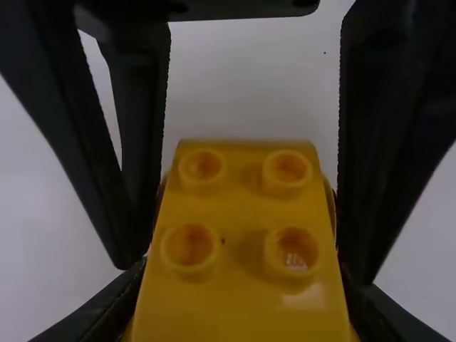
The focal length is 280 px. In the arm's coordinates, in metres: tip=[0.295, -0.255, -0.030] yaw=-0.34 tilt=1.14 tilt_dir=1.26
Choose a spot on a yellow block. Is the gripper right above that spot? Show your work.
Yellow block: pixel (239, 206)
Spot straight below the gripper: (235, 274)
Gap right in the picture: about 0.004 m
Gap up in the picture: about -0.002 m
Picture right, in the arm's axes = (cos(yaw), sin(yaw)) = (cos(-0.34), sin(-0.34)) = (0.943, -0.333)
Picture up, in the arm's axes = (-sin(yaw), cos(yaw)) = (0.333, 0.943)
Move = gap right * picture right + gap up * picture up = 0.004 * (0.943, -0.333) + (-0.002) * (0.333, 0.943) = (0.003, -0.003) m
New position = tip + move = (0.295, -0.255) + (0.003, -0.003) = (0.298, -0.258) m
Length of the move = sqrt(0.003^2 + (-0.003)^2) = 0.004 m
Lined up (within 0.02 m)? 0.004 < 0.02, so yes
